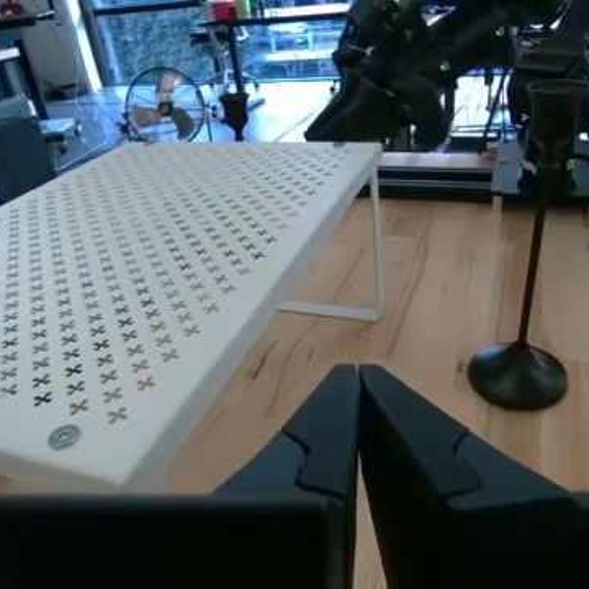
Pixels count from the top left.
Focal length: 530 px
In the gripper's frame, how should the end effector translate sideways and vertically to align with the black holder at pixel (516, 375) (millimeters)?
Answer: right by 138 mm / down by 127 mm
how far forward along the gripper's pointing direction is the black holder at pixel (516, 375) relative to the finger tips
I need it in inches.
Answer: 9.7 in
